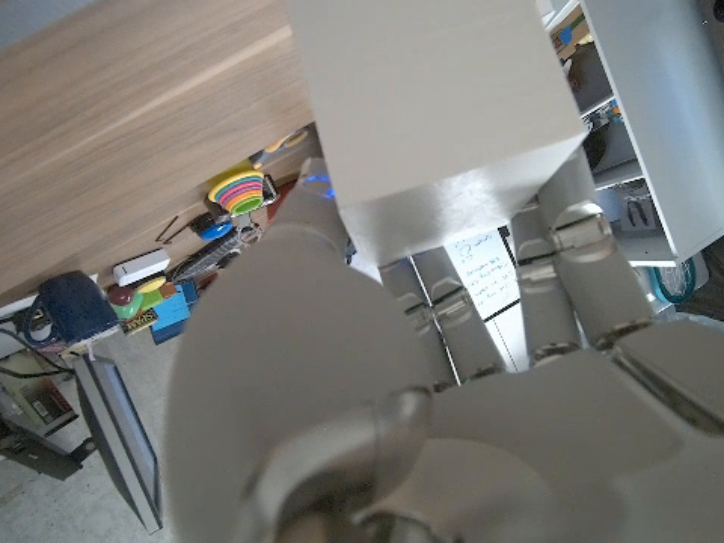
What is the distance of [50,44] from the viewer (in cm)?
20.5

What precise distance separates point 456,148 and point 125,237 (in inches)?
27.77

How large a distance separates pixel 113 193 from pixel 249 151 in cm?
14.4

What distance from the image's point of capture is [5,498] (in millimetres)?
1008

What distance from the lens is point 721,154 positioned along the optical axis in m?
1.126

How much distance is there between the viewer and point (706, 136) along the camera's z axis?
3.694 ft

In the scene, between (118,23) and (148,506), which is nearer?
(118,23)

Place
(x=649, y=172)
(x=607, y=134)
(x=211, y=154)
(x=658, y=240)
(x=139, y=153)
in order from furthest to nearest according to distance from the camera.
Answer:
(x=607, y=134), (x=658, y=240), (x=649, y=172), (x=211, y=154), (x=139, y=153)

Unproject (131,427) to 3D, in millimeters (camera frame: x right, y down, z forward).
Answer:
(-541, 345, 855)

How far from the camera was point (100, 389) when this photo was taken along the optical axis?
29.79 inches

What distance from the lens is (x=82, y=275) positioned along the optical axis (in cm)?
67.9

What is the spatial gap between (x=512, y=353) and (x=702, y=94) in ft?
5.393

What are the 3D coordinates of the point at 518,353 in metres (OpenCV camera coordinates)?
(1.136, 0.548, 2.280)

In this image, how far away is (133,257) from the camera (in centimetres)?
77.2

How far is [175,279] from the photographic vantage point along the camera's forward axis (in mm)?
1041

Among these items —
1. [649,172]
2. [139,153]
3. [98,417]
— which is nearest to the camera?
[139,153]

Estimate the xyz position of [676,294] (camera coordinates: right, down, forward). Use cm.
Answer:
(154.8, 10.4, 146.7)

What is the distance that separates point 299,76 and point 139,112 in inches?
5.50

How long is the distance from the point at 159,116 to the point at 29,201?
131mm

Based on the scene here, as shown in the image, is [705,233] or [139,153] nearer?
[139,153]

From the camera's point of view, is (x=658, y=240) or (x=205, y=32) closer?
(x=205, y=32)

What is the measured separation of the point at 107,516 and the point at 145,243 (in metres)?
1.041

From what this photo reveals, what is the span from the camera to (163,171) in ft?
1.255
